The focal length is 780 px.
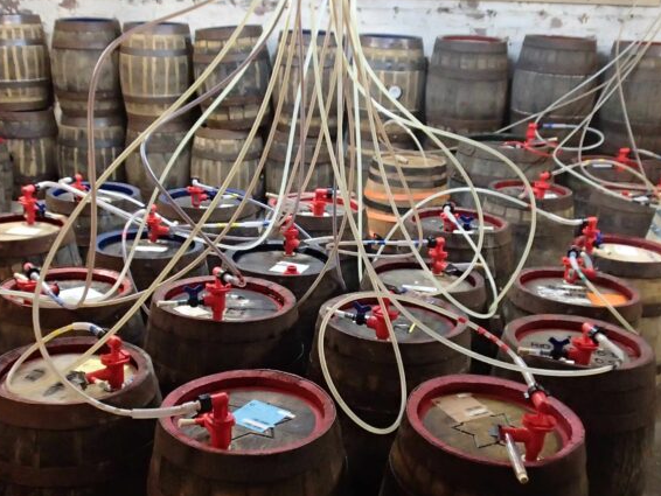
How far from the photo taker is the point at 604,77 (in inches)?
201

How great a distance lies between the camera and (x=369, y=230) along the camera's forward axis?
11.8 feet

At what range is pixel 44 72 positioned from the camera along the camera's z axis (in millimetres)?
5784

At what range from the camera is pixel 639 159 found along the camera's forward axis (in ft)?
15.0

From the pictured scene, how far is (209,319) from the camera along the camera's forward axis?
7.39 feet

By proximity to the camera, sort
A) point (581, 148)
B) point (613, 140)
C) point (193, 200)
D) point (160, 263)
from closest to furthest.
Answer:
1. point (160, 263)
2. point (193, 200)
3. point (581, 148)
4. point (613, 140)

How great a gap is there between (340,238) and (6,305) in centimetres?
107

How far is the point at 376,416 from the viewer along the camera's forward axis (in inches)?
84.9

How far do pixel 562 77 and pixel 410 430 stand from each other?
3658 millimetres

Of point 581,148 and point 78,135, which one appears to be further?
point 78,135

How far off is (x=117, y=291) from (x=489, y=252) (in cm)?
152

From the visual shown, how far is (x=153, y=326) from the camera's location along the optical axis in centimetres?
233

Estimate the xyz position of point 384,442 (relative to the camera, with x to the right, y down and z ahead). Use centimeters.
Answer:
(15, 55, 217)

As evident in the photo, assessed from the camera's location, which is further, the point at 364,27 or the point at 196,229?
the point at 364,27

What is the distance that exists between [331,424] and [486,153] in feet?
9.71

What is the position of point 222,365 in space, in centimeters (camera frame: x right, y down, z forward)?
(-31, 34, 224)

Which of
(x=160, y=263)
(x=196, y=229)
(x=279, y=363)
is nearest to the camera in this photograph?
(x=196, y=229)

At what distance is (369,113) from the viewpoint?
1861mm

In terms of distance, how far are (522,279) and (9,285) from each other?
1749 millimetres

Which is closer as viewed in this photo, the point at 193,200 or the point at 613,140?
the point at 193,200

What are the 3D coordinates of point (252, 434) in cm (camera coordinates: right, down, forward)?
(-18, 43, 180)

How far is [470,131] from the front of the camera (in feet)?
16.7

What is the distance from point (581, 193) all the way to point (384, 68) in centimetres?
154
